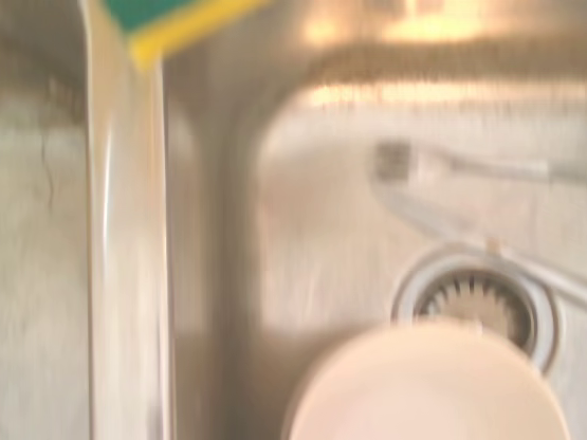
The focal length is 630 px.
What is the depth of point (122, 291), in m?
0.247
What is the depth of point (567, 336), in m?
0.462
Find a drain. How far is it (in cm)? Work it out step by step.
Location: (468, 286)
Opposite edges: (408, 275), (558, 327)
Size in pixels = sqrt((558 - 408)**2 + (327 - 275)**2) = 159 px
Actual size ~ 11.6 cm
Distance from the camera = focal length * actual size / size in pixels = 630 * 11.6 / 159 = 46.0 cm
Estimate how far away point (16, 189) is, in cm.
43.3
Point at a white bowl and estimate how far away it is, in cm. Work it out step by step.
Location: (425, 415)
Opposite edges: (292, 414), (561, 414)
Size in pixels = 561 - 292 = 269 px
Actual size ~ 14.9 cm
Distance from the camera = focal length * actual size / size in pixels = 630 * 14.9 / 269 = 34.9 cm
